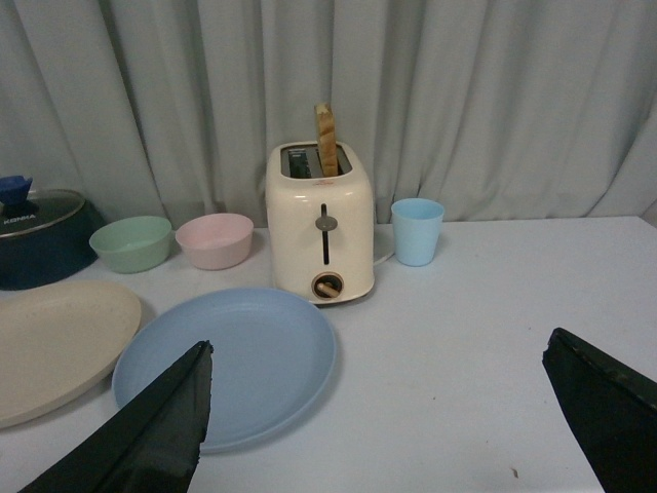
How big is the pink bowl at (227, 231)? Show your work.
True size ~ 11.1 cm
Edges: (178, 241), (250, 241)
Apparent size = 250 - 178 = 72 px
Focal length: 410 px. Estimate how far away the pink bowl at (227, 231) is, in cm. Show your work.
Depth = focal length * true size / apparent size = 410 * 11.1 / 72 = 63.2 cm
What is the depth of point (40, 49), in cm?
54.2
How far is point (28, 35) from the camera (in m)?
0.533
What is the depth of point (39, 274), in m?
0.588
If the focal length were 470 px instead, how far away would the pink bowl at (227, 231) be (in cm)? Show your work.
Depth = focal length * true size / apparent size = 470 * 11.1 / 72 = 72.5 cm
